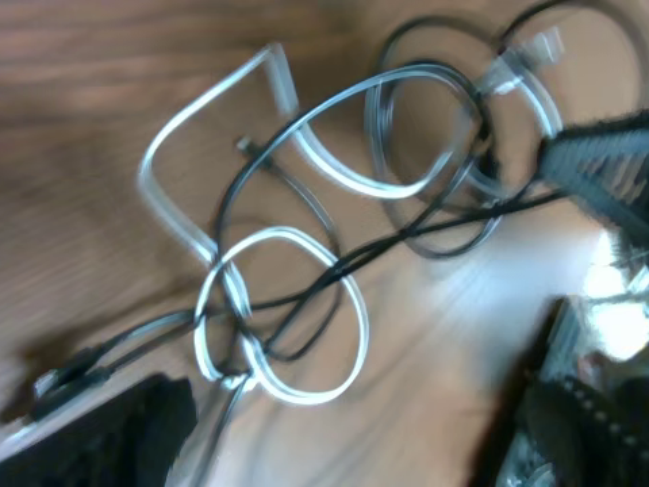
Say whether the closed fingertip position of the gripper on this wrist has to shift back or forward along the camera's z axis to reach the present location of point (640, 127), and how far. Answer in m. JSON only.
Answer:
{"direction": "forward", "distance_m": 0.066}

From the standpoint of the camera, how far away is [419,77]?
1.482ft

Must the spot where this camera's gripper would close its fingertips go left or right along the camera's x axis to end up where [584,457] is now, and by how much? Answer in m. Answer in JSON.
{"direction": "right", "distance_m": 0.042}

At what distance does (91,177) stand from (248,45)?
149mm

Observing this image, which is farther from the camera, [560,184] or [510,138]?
[510,138]

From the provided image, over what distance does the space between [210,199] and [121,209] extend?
0.05 m

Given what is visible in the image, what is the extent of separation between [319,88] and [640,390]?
372 millimetres

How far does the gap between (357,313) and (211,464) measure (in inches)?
5.62

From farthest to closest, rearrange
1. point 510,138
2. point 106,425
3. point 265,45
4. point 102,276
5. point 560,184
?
point 510,138 > point 265,45 > point 102,276 > point 560,184 > point 106,425

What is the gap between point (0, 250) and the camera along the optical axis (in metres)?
0.21

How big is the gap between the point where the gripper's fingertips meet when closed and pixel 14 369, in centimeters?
18.0

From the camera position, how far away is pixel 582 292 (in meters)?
0.64

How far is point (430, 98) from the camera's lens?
1.503 feet

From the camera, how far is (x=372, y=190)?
0.37 meters

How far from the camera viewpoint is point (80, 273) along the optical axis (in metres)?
0.23

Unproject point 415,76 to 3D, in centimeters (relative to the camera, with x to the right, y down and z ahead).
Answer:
(9.4, -17.2, 44.5)

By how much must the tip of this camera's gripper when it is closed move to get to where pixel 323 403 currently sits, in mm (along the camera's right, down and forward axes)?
(-8, 76, 208)

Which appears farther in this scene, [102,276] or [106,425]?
[102,276]

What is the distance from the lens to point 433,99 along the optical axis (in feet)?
1.51

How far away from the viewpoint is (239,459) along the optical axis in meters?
0.26

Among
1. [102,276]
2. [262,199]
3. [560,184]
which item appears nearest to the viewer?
[560,184]

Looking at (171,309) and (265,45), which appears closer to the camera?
(171,309)

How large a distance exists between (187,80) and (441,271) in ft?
0.89

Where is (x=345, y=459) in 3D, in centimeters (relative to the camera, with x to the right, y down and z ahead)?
(1.5, 15.1, 30.6)

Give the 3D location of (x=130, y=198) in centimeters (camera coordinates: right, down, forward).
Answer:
(-10.4, -2.5, 24.7)

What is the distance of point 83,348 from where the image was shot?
220 mm

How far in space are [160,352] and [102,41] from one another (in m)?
0.17
